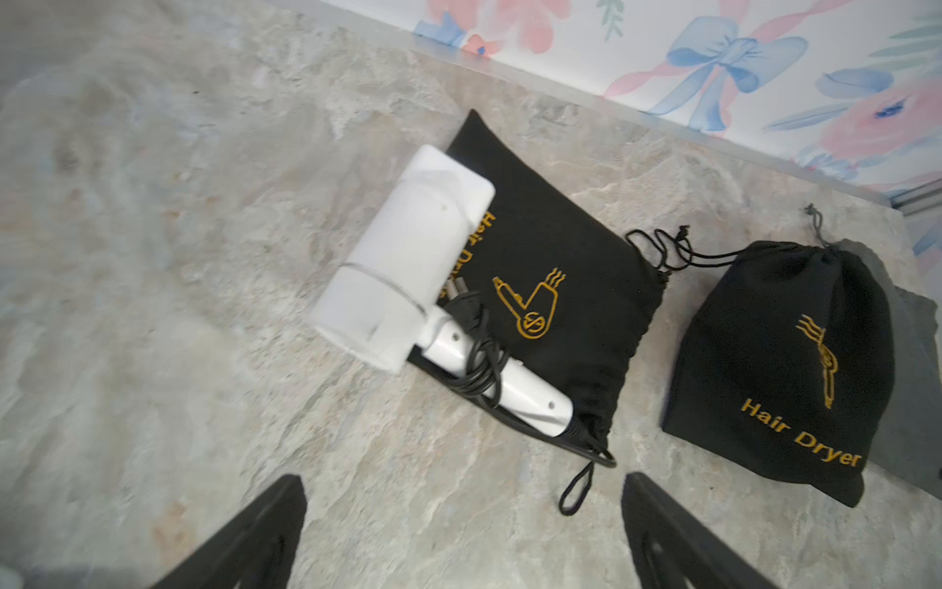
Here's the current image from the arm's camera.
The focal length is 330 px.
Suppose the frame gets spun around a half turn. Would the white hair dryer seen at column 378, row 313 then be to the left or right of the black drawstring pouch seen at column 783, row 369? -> Right
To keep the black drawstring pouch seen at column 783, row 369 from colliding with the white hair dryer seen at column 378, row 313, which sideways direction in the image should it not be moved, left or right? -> Left
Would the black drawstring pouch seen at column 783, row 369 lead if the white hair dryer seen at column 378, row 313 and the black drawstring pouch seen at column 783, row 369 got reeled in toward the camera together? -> No
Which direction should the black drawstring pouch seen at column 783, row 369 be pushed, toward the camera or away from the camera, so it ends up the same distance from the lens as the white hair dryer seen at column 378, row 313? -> Toward the camera
